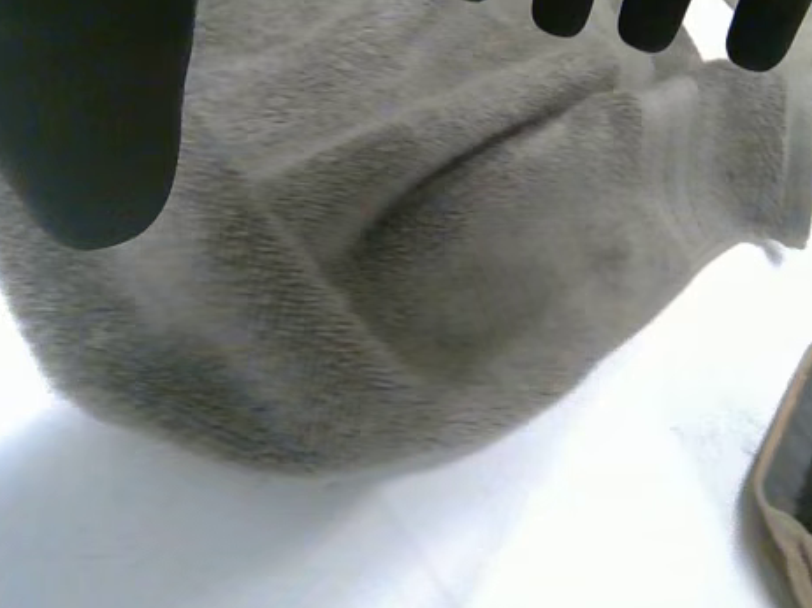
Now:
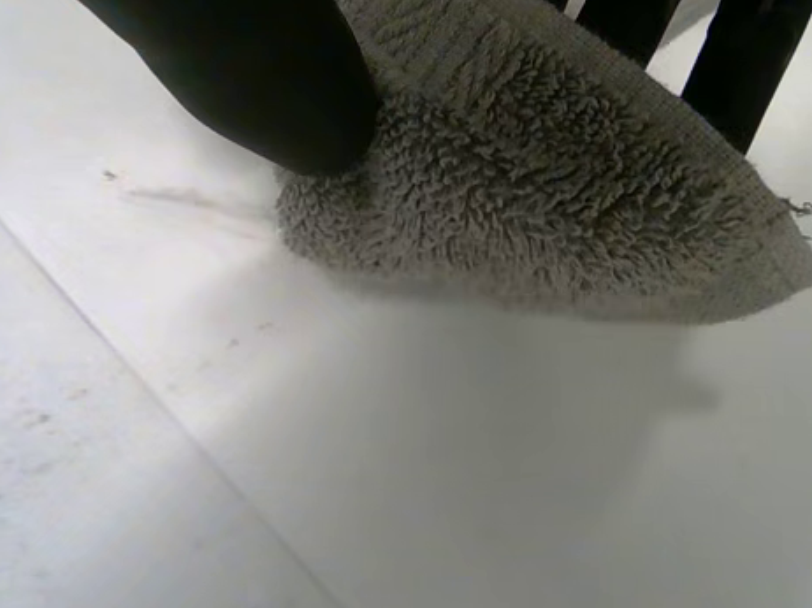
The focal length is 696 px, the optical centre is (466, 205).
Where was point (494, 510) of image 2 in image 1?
[452, 456]
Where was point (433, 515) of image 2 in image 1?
[421, 453]
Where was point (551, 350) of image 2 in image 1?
[492, 372]
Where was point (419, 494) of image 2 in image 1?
[415, 440]
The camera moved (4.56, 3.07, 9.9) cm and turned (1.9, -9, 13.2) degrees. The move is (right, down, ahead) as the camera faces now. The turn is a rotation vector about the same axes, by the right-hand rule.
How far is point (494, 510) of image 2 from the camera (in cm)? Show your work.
In image 1: (452, 456)
Lens distortion: small
Corrected for the turn = (452, 456) rotated by (-1.9, 9, -13.2) degrees = (624, 470)
Parallax in x = 624 - 494 = 130 px
Pixels from centre = 624 - 466 = 158 px
Depth = (focal length * move right - pixels from centre * move ahead) / parallax = (696 * 4.56 - 158 * 9.9) / 130 = (3173.76 - 1564.2) / 130 = 1609.56 / 130 = 12.4 cm
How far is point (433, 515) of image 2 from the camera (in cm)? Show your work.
In image 1: (421, 453)
Lens distortion: small
Corrected for the turn = (421, 453) rotated by (-1.9, 9, -13.2) degrees = (592, 473)
Parallax in x = 592 - 433 = 159 px
Pixels from centre = 592 - 466 = 126 px
Depth = (focal length * move right - pixels from centre * move ahead) / parallax = (696 * 4.56 - 126 * 9.9) / 159 = (3173.76 - 1247.4) / 159 = 1926.36 / 159 = 12.1 cm
